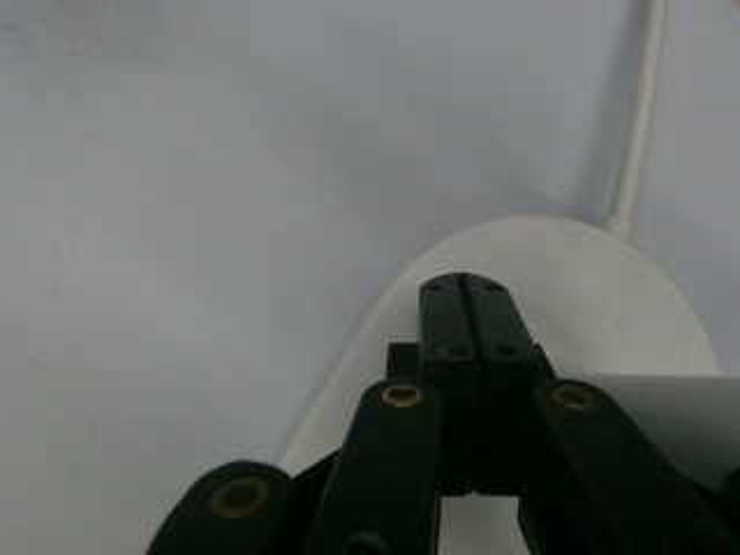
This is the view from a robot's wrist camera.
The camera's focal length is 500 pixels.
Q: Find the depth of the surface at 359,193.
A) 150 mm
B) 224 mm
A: A
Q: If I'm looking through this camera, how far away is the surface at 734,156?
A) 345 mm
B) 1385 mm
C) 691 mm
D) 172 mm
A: D
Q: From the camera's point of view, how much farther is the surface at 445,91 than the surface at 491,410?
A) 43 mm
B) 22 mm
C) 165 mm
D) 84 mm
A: D
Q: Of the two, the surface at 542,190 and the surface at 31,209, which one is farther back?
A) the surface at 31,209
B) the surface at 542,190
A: B
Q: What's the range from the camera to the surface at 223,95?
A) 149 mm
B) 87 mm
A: A
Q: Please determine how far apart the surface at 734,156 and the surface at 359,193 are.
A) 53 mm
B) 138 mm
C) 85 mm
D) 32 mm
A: B
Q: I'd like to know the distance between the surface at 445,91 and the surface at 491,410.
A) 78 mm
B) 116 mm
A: B
